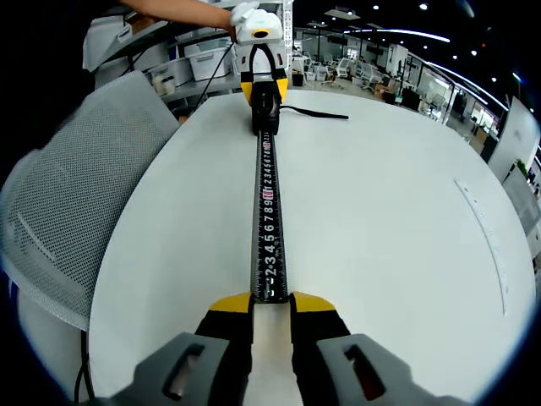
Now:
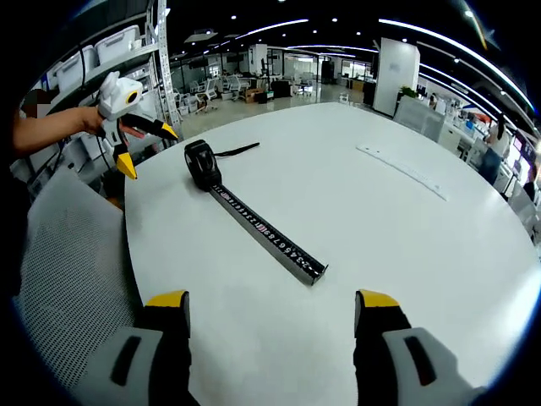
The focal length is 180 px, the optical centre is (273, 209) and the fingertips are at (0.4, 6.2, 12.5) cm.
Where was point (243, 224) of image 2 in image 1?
[258, 181]
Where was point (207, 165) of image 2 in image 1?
[263, 105]
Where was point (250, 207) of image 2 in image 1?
[277, 168]
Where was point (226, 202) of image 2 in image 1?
[260, 151]
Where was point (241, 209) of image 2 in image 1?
[268, 164]
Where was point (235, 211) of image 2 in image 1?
[261, 163]
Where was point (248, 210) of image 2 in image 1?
[274, 169]
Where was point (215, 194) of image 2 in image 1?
[259, 140]
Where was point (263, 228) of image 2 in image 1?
[269, 196]
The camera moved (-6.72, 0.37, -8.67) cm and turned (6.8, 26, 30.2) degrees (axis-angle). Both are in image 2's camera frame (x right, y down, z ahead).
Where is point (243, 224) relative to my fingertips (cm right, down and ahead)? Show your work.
Same point in image 1: (258, 181)
Lens distortion: small
With the camera's turn undone = (258, 181) rotated by (-6.8, -26, -30.2) degrees = (162, 236)
Parallax in x = 162 - 243 = -81 px
Pixels from centre = 162 - 273 = -111 px
Depth = (focal length * move right - pixels from centre * move ahead) / parallax = (180 * (-6.72) - (-111) * (-8.67)) / (-81) = (-1209.6 - 962.37) / (-81) = -2171.97 / (-81) = 26.8 cm
Right of the camera = (x - centre x) * depth / focal length = (243 - 273) * 26.8 / 180 = -4.5 cm
Down from the camera = (y - centre y) * depth / focal length = (224 - 209) * 26.8 / 180 = 2.2 cm
From the fingertips = (right, down, depth) - fingertips = (-4.5, 2.2, 26.8) - (0.4, 6.2, 12.5) = (-4.9, -4.0, 14.3) cm
Between the fingers? no
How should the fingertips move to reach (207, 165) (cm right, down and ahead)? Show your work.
Same point in image 1: (263, 105)
Lens distortion: large, but it has little effect on this depth
With the camera's turn undone = (263, 105) rotated by (-6.8, -26, -30.2) degrees = (122, 158)
Parallax in x = 122 - 207 = -85 px
Pixels from centre = 122 - 273 = -151 px
Depth = (focal length * move right - pixels from centre * move ahead) / parallax = (180 * (-6.72) - (-151) * (-8.67)) / (-85) = (-1209.6 - 1309.17) / (-85) = -2518.77 / (-85) = 29.6 cm
Right of the camera ≈ -11.7 cm
Down from the camera ≈ -7.8 cm
From the fingertips = (right, down, depth) - fingertips = (-11.7, -7.8, 29.6) - (0.4, 6.2, 12.5) = (-12.1, -14.0, 17.1) cm
Between the fingers? no
